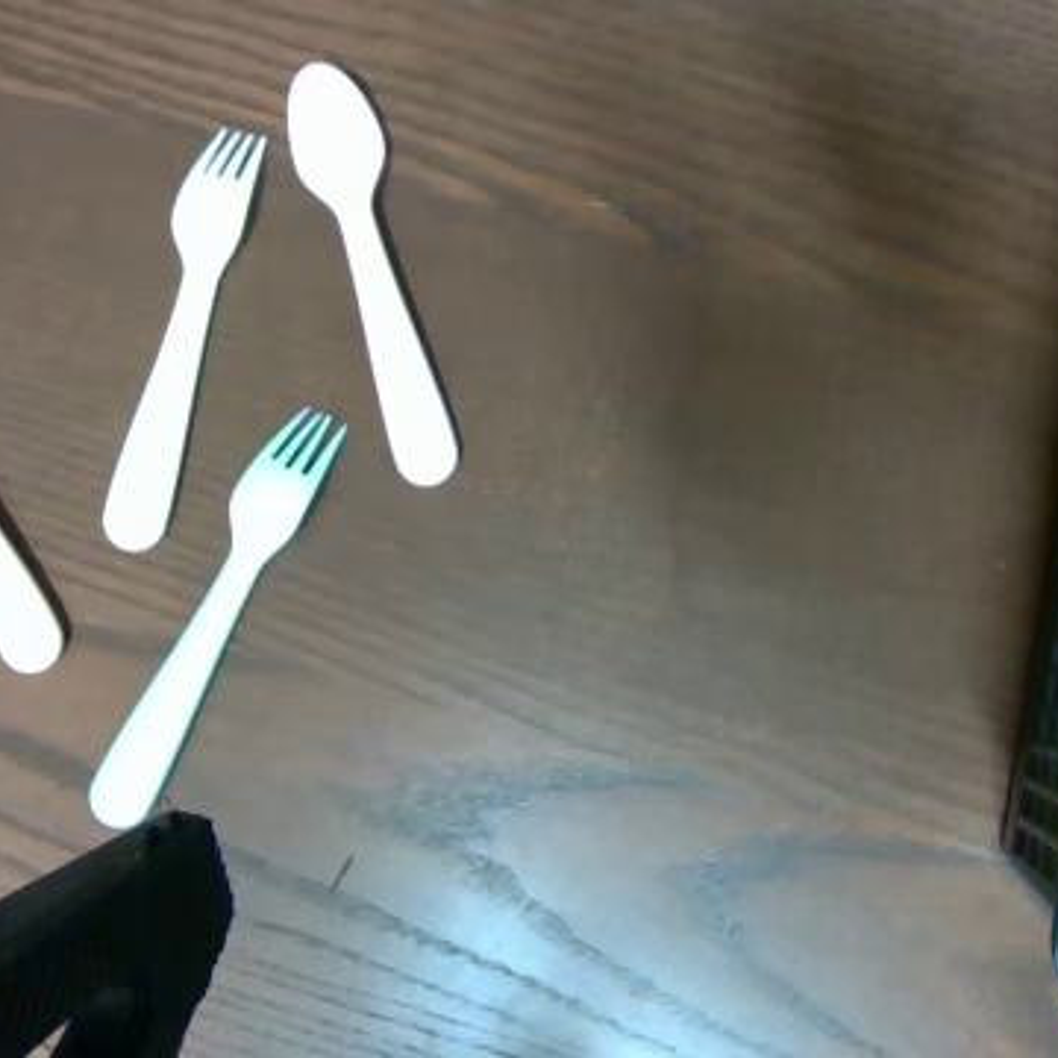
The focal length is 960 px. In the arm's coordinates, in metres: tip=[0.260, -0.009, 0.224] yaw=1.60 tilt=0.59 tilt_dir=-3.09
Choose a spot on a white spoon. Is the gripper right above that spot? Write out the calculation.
White spoon: pixel (339, 142)
Spot straight below the gripper: (638, 718)
Error right in the picture ≈ -0.112 m
Error up in the picture ≈ 0.207 m
Picture right, in the arm's axes = (cos(yaw), sin(yaw)) = (cos(1.60), sin(1.60)) = (-0.029, 1.000)
Picture up, in the arm's axes = (-sin(yaw), cos(yaw)) = (-1.000, -0.029)
Move = error right * picture right + error up * picture up = -0.112 * (-0.029, 1.000) + 0.207 * (-1.000, -0.029) = (-0.204, -0.118) m
Goal = tip + move = (0.260, -0.009) + (-0.204, -0.118) = (0.056, -0.127) m
Length of the move = sqrt((-0.204)^2 + (-0.118)^2) = 0.236 m
Lined up (within 0.02 m)? 0.236 >= 0.02, so no
